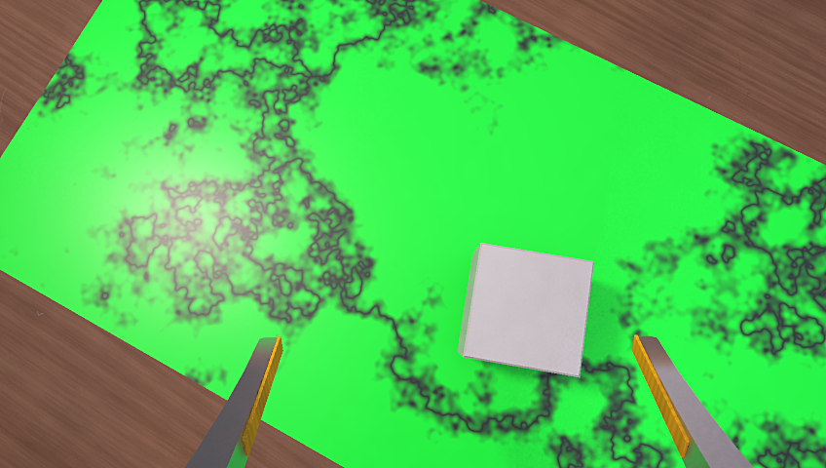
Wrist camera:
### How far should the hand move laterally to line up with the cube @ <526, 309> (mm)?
38 millimeters right

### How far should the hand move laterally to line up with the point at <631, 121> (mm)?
110 millimeters right

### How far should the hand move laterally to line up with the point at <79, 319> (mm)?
202 millimeters left

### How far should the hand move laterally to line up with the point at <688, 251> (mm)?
137 millimeters right

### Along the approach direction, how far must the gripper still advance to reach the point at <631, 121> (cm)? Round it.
20 centimeters

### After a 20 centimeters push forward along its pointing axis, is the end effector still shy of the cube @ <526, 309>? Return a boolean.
False

